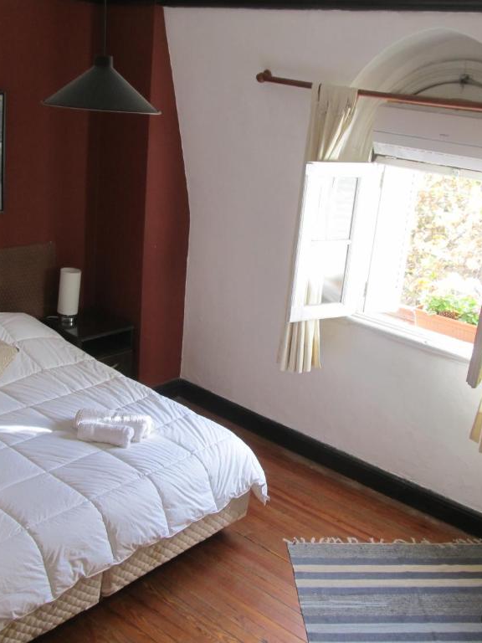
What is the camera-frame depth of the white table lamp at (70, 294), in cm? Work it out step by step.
Edges: (71, 267), (66, 328)
Real size across the line of sight ≈ 37.5 cm
Size in the image = √((71 - 66)² + (328 - 267)²) = 61 px
Focal length ≈ 760 px
Distance from the camera = focal length · real size / size in the image = 760 · 37.5 / 61 = 467.2 cm
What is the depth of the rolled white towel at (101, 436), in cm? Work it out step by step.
Edges: (77, 430), (132, 437)
Real size across the line of sight ≈ 25.2 cm
Size in the image = √((132 - 77)² + (437 - 430)²) = 55 px
Distance from the camera = focal length · real size / size in the image = 760 · 25.2 / 55 = 348.2 cm
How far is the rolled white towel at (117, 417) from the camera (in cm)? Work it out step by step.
Edges: (74, 418), (152, 429)
Real size across the line of sight ≈ 36.8 cm
Size in the image = √((152 - 74)² + (429 - 418)²) = 79 px
Distance from the camera = focal length · real size / size in the image = 760 · 36.8 / 79 = 354.0 cm
